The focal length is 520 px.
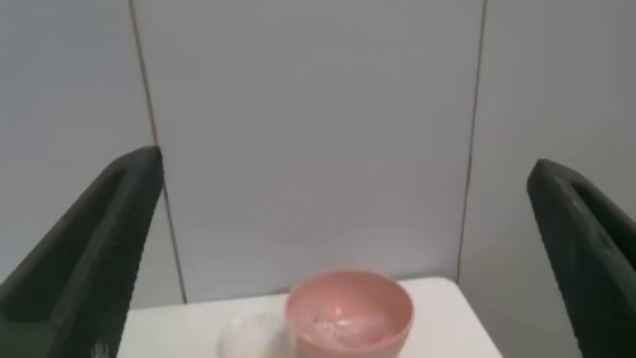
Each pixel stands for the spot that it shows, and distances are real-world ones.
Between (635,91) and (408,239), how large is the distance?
35.4 centimetres

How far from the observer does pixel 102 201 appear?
0.321 ft

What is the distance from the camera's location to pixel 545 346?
853 millimetres

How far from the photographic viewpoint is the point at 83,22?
549 mm

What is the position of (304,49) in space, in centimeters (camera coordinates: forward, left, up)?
(59.4, 1.6, 14.8)

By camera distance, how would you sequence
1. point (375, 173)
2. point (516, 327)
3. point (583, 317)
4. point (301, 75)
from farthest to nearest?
point (516, 327) > point (375, 173) > point (301, 75) > point (583, 317)

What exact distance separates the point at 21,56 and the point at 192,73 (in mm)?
185

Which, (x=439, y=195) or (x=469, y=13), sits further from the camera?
(x=439, y=195)

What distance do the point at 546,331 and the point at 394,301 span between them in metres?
0.378

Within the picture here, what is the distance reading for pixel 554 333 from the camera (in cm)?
84.4

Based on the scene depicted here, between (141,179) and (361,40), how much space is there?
52.6 cm

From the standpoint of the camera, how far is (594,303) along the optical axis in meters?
0.095

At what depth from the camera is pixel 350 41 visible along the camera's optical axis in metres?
0.599

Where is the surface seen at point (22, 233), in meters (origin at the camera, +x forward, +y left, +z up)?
(0.636, 0.375, -0.069)

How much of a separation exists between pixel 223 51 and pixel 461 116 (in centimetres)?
30.6

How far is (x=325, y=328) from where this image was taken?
62.2cm

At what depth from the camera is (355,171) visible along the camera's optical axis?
2.197 feet

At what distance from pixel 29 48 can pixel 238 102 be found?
23.3 cm

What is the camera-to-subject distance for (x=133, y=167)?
0.109m

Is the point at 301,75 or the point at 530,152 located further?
the point at 530,152

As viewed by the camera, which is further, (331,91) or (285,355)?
(331,91)

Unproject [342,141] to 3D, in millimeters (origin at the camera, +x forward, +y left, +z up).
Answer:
(650, -30, 46)

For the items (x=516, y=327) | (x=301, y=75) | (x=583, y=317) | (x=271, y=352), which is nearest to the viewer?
(x=583, y=317)
